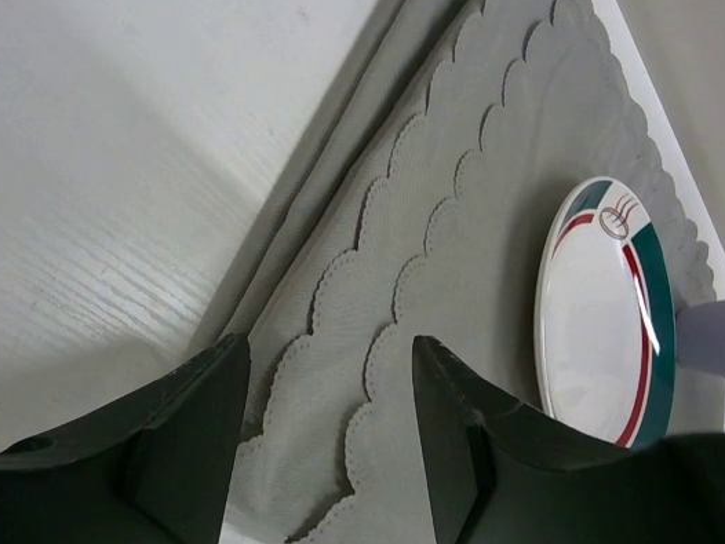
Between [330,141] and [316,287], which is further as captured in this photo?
[330,141]

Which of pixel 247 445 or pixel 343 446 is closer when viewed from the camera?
pixel 247 445

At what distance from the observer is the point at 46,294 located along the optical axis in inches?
5.89

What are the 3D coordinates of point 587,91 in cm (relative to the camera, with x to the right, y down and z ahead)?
(15.0, -12.0, 36.1)

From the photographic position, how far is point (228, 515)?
0.18 metres

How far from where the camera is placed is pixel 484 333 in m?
0.27

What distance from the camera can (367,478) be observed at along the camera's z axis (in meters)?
0.20

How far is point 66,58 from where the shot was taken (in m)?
0.16

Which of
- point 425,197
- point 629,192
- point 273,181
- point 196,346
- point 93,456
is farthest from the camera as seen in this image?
point 629,192

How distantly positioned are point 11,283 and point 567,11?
34.4 cm

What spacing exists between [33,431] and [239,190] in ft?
0.33

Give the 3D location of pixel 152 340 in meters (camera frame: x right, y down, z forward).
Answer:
(-0.066, 0.022, 0.168)

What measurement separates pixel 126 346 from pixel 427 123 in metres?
0.15

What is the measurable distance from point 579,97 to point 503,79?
0.09 metres

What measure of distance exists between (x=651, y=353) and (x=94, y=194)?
1.248 feet

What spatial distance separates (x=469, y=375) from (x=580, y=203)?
23.9 centimetres

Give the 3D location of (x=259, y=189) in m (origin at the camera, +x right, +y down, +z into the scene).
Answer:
(-0.038, -0.030, 0.199)

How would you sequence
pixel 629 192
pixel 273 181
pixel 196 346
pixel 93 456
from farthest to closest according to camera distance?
pixel 629 192 > pixel 273 181 > pixel 196 346 > pixel 93 456

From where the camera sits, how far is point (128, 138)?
169 mm

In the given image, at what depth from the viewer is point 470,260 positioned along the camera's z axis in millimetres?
270

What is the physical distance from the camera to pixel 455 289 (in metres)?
0.26

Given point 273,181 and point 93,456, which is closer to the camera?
point 93,456

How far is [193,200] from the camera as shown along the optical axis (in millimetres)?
182
